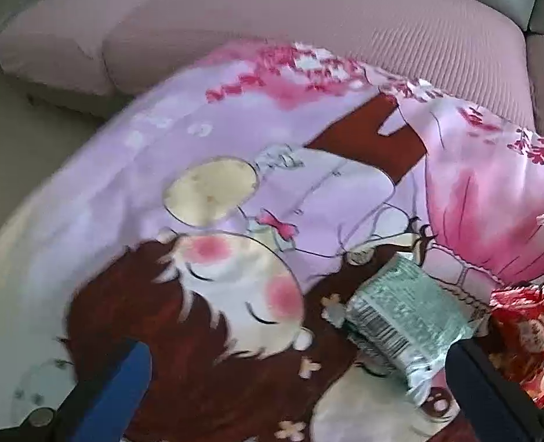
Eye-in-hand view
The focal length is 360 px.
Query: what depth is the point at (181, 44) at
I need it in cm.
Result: 53.4 cm
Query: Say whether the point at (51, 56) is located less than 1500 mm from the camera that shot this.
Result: yes
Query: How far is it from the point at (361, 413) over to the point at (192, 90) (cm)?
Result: 31.6 cm
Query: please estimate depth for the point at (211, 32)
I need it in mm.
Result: 512 mm
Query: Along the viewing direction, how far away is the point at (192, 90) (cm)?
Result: 33.6 cm
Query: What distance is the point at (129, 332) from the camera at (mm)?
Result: 191 mm
